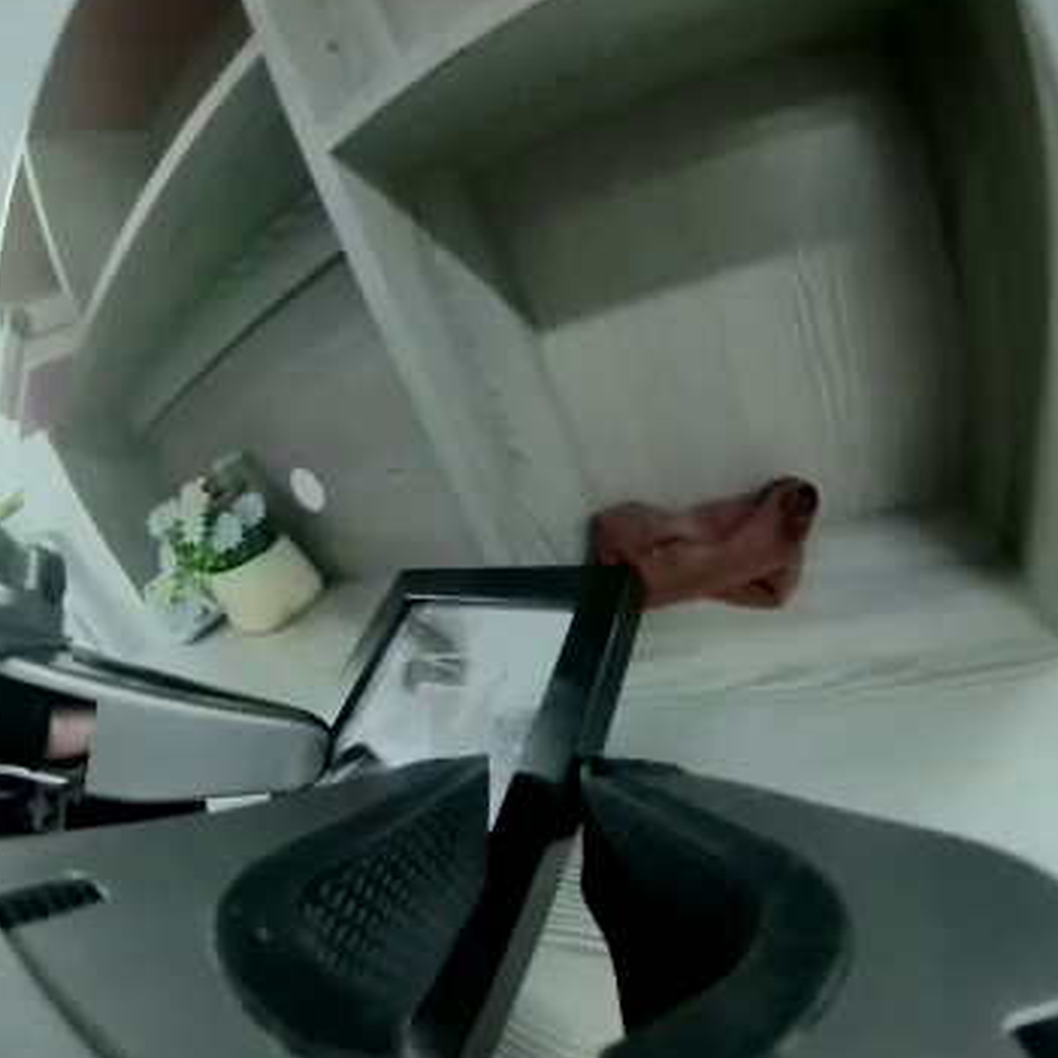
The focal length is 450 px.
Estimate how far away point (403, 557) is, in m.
0.450
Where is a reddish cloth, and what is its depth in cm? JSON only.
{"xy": [736, 548], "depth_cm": 24.1}
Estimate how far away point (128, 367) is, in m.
0.406
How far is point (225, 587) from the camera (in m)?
0.441
